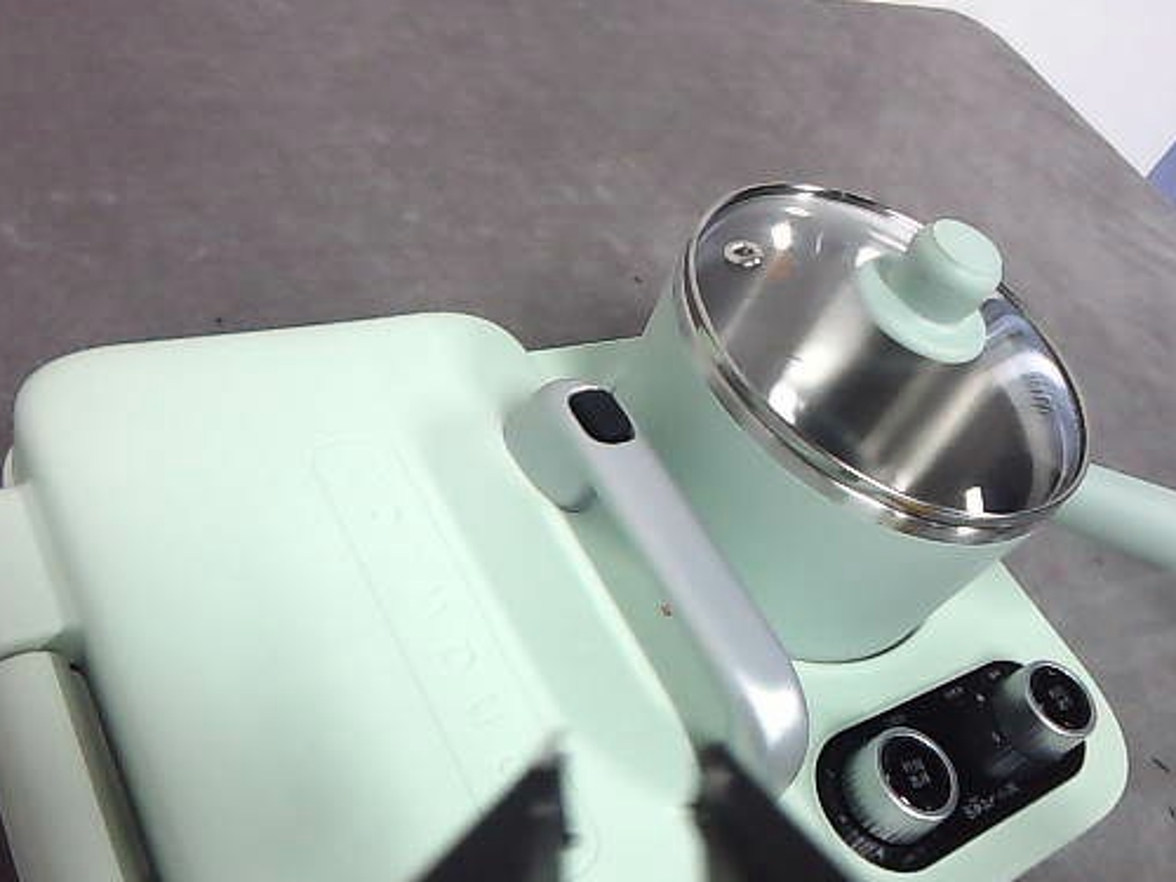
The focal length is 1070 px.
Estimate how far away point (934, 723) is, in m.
0.39
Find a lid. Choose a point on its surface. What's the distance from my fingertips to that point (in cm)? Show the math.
Where the fingertips would meet: pixel (642, 782), depth ~ 12.3 cm
Lid: pixel (859, 330), depth ~ 34.5 cm
Ahead = object depth - fingertip depth = 34.5 - 12.3 = 22.2 cm
Right of the fingertips ~ 7.2 cm
Down from the fingertips ~ -9.3 cm
Total distance = sqrt(ahead**2 + right**2 + down**2) = sqrt(22.2**2 + 7.2**2 + (-9.3)**2) = 25.1 cm
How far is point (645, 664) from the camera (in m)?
0.31
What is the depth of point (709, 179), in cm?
67.1
